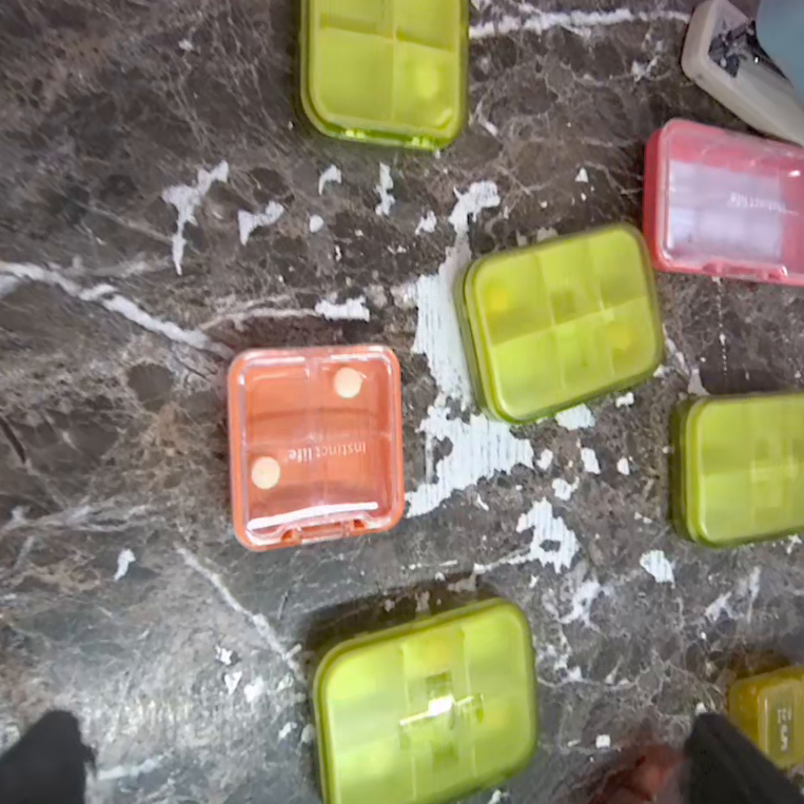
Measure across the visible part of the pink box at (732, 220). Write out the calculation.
Actual size ≈ 6.7 cm
Endpoints: (726, 276), (743, 134)
Size in the image = sqrt((743 - 726)^2 + (276 - 134)^2) = 143 px
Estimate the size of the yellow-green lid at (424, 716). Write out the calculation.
Actual size ≈ 9.5 cm
Endpoints: (318, 747), (535, 685)
Size in the image = sqrt((535 - 318)^2 + (747 - 685)^2) = 226 px
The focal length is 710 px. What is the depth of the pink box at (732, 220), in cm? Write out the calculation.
Distance from the camera = focal length * actual size / size in the image = 710 * 6.7 / 143 = 33.3 cm
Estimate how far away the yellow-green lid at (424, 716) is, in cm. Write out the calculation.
Distance from the camera = focal length * actual size / size in the image = 710 * 9.5 / 226 = 29.8 cm
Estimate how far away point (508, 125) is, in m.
0.323
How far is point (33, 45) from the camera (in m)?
0.246
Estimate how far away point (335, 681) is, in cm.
27.0
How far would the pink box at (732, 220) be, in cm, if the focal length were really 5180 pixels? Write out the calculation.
Distance from the camera = focal length * actual size / size in the image = 5180 * 6.7 / 143 = 242.7 cm
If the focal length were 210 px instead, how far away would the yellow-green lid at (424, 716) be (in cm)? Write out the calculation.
Distance from the camera = focal length * actual size / size in the image = 210 * 9.5 / 226 = 8.8 cm
